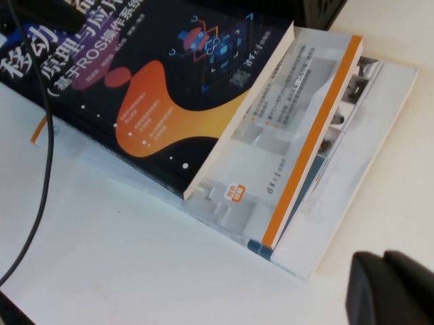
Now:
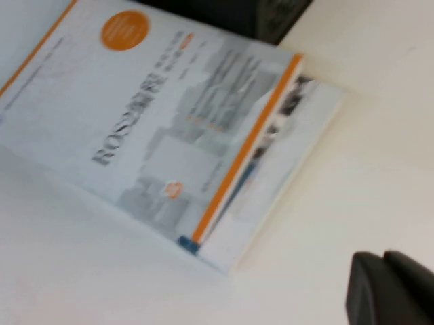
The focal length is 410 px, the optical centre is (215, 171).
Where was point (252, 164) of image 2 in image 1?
[320, 159]
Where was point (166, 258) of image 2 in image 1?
[236, 264]
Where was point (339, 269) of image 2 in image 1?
hidden
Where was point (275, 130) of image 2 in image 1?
[342, 120]
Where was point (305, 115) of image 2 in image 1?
[371, 100]
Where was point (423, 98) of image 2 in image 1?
out of view
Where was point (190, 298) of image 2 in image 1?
[266, 304]
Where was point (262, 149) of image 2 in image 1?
[330, 142]
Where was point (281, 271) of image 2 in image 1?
hidden
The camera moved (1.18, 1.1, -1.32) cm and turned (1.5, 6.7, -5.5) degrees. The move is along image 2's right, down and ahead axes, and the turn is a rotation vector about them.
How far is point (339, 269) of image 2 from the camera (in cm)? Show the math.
In image 1: hidden, so can't triangulate
Depth ≈ 34.5 cm
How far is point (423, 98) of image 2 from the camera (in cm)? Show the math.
In image 1: out of view, so can't triangulate
Depth ≈ 39.2 cm
